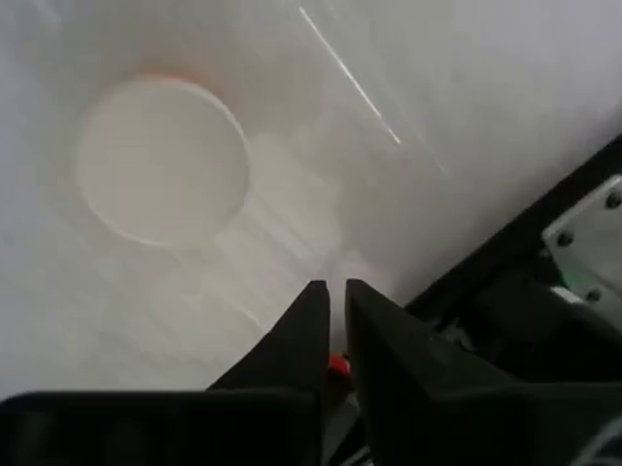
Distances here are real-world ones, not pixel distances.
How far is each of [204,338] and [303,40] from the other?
5.95 inches

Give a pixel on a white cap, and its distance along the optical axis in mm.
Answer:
[161,159], 109 mm

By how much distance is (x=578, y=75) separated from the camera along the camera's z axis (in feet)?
0.656

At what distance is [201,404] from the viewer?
0.035m

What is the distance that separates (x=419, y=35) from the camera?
6.84 inches

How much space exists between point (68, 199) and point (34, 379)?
103mm

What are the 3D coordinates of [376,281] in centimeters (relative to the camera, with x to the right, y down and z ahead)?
(3.5, 2.6, 23.0)

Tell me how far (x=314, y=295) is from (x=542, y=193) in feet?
0.605

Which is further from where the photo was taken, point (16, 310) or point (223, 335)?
point (223, 335)

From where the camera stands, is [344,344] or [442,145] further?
[344,344]

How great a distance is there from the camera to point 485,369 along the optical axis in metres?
0.065

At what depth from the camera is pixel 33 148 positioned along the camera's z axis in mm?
158

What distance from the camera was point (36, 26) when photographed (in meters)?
0.140

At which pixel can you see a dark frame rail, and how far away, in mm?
[594,179], 219 mm

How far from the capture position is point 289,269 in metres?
0.213

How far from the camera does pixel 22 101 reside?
0.150 metres

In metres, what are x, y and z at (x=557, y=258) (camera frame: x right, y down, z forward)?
(0.130, 0.013, 0.226)

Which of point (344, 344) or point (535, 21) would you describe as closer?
point (535, 21)

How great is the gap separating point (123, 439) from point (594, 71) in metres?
0.242
